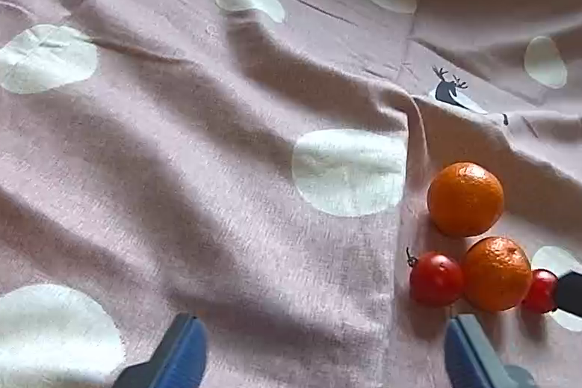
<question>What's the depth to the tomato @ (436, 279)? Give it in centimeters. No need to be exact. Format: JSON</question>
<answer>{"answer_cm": 23}</answer>
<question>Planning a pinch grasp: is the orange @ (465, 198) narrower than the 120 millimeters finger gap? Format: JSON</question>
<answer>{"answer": true}</answer>
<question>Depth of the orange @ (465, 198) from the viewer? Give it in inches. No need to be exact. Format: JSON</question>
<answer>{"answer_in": 10}</answer>
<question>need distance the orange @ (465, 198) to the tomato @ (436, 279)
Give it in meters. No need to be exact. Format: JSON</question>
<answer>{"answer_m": 0.06}</answer>
